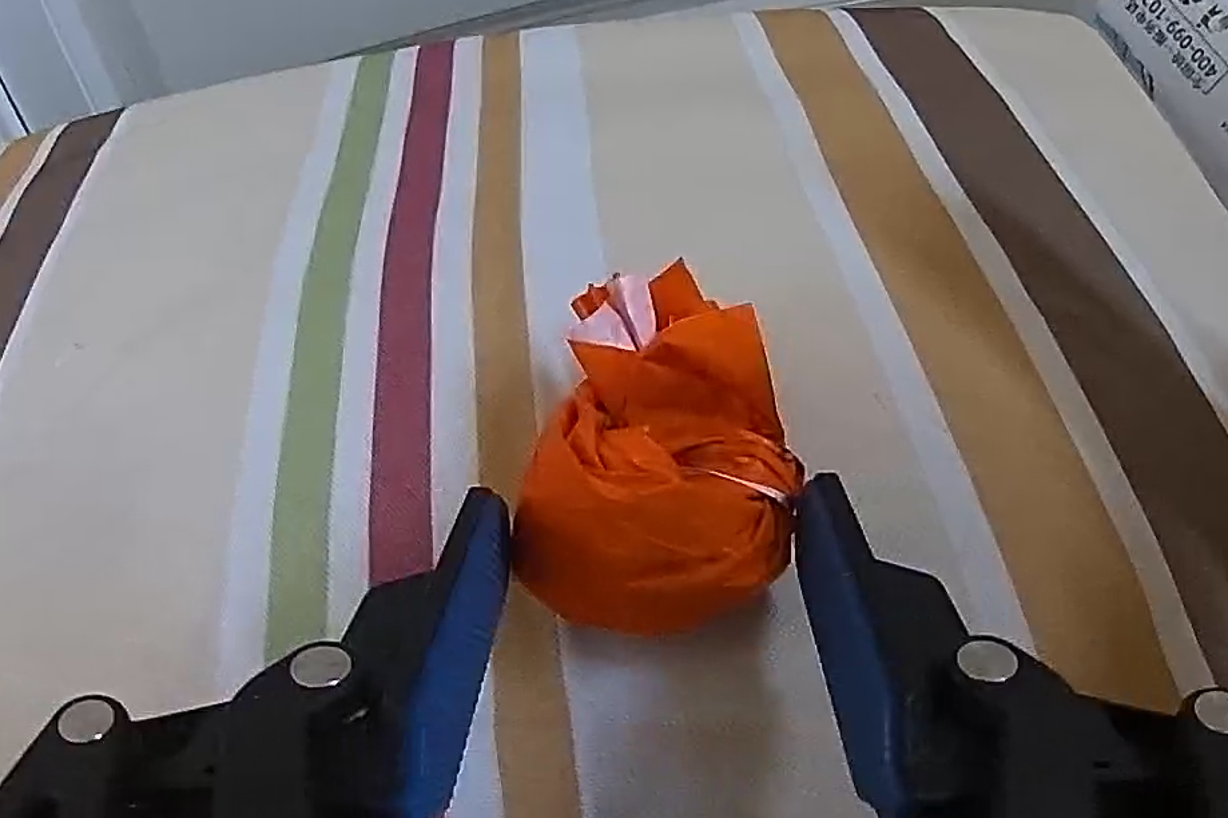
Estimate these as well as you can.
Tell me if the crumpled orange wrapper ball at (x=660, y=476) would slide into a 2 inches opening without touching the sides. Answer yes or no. Yes.
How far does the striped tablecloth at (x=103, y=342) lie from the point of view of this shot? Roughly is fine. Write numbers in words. Seven inches.
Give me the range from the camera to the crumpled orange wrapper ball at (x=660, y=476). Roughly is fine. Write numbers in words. Four inches.
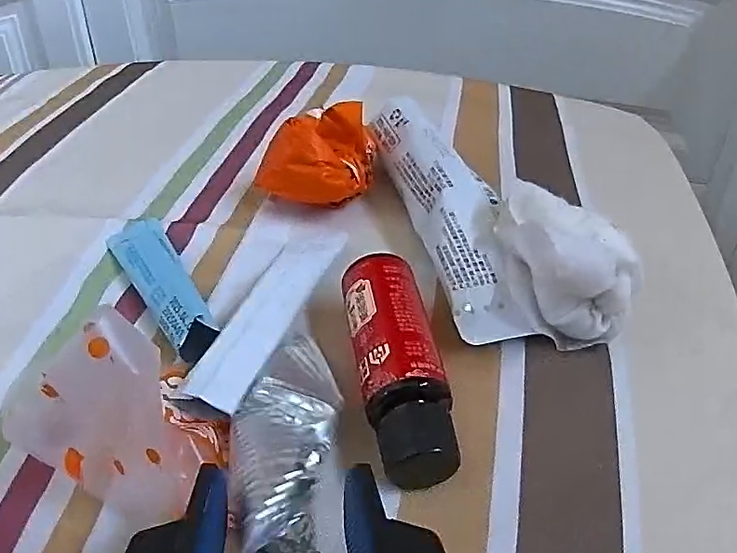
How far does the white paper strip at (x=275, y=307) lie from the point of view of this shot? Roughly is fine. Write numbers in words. Seven inches.
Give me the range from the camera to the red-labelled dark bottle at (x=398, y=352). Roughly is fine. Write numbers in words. Six inches.
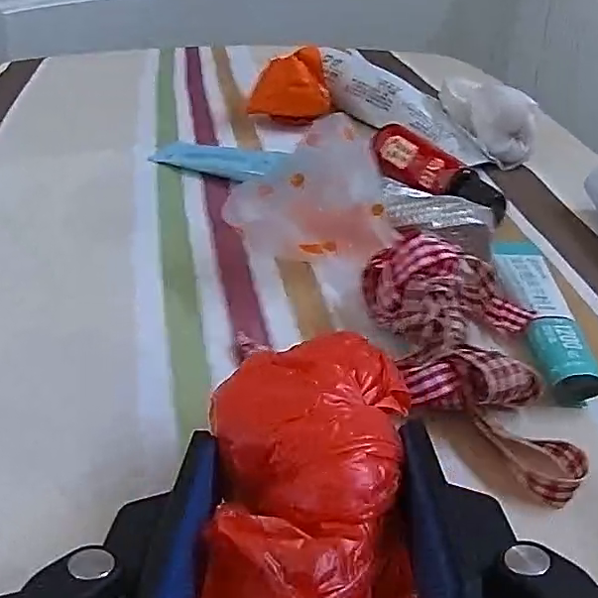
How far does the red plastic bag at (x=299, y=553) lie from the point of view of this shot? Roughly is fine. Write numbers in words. Three inches.
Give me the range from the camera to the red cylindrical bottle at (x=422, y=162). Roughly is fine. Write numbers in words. Ten inches.
